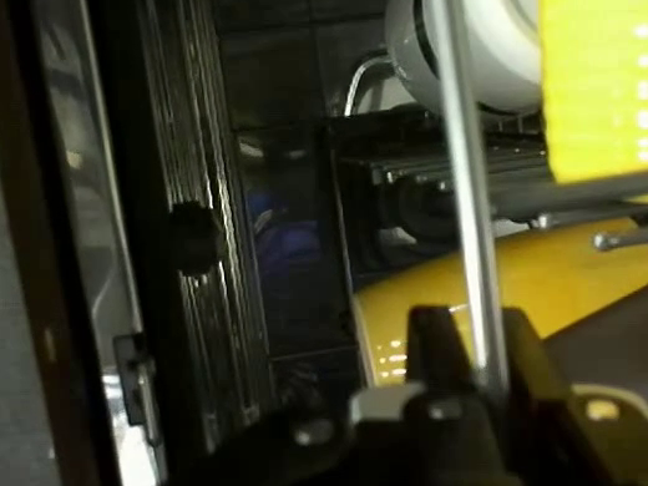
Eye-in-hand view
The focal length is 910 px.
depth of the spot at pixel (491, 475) About 10.4 centimeters from the camera.
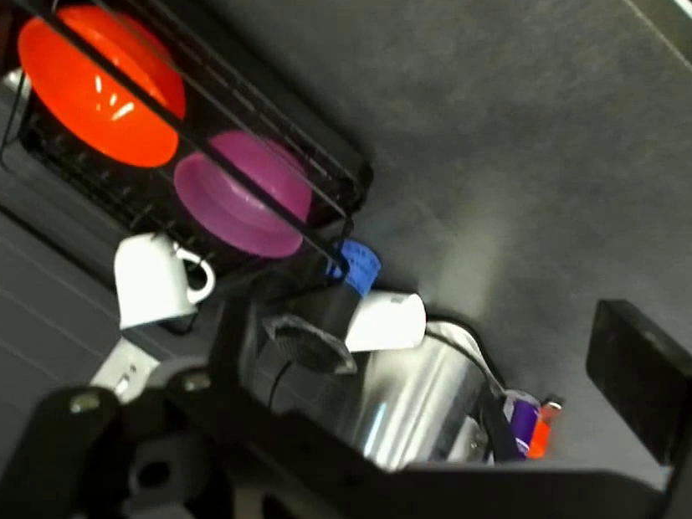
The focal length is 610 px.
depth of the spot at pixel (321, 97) About 50.1 centimeters from the camera.
